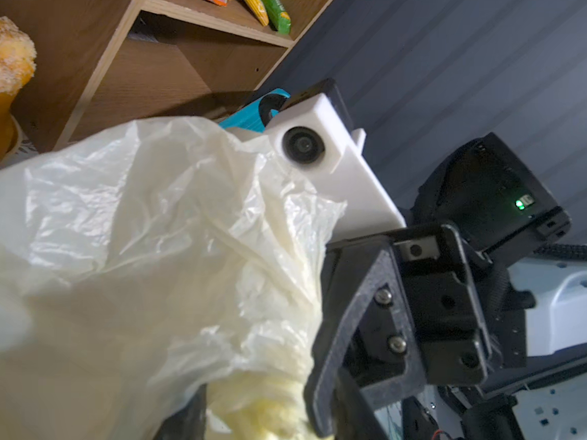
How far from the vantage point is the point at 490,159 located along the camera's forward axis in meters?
0.215

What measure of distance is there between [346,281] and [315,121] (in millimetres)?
63

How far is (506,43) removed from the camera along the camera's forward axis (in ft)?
1.661

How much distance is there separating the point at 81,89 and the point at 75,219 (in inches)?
8.26

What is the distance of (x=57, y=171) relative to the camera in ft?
0.314

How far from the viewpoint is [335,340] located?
11.8 cm

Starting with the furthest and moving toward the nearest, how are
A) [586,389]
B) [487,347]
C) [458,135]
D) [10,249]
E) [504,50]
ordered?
[458,135] > [504,50] > [586,389] > [487,347] > [10,249]

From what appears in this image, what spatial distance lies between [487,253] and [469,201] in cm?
3.4

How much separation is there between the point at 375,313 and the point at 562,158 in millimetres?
555

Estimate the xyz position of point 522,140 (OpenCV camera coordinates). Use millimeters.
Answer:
(352, -117, 553)

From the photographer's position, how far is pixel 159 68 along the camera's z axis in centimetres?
47.5

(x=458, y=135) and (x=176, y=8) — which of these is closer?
(x=176, y=8)

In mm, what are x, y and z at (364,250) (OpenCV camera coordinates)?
(31, 12, 159)

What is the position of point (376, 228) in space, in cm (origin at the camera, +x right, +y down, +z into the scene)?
(4.1, 0.3, 17.6)

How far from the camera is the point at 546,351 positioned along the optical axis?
0.269 meters

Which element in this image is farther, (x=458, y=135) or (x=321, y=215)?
(x=458, y=135)

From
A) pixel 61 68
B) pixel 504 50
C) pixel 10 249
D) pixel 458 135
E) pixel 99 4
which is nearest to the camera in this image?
pixel 10 249

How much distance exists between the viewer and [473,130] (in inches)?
22.22

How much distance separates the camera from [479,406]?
42.0cm

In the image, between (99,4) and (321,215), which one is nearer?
(321,215)

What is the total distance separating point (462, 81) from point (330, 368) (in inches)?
21.79

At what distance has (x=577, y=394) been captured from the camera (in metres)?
0.356

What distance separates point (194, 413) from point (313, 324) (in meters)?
0.037
